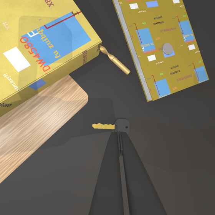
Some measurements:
Relative to the camera, the key at (116, 126) sits at a depth of 0.159 m.
Taking depth into account, the book at (149, 41) and the coin at (167, 49) are 0.033 m apart.
The actual distance between the key at (116, 126) and the surface at (174, 47) is close to 0.162 m.
Relative to the camera, the surface at (203, 40) sits at a depth of 0.213 m.
The depth of the coin at (167, 49) is 0.172 m.
Judging by eye, the book at (149, 41) is 0.168 m from the camera.
The vector from the surface at (168, 39) to the surface at (68, 140) has a length of 0.221 m.
distance from the surface at (63, 54) to the surface at (79, 130) is roughly 0.098 m
